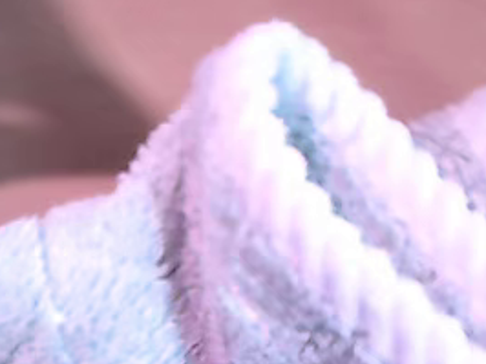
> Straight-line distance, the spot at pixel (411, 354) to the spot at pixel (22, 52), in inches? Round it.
About 4 inches, straight-line.
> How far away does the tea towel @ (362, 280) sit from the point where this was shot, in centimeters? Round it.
It's about 11 centimeters away.
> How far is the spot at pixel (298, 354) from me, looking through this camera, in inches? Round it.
Its depth is about 5 inches.
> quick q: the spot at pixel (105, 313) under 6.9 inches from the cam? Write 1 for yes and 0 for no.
1
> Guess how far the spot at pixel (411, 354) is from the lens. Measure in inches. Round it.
Maybe 4 inches.
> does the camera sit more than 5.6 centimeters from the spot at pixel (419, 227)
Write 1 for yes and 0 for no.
1
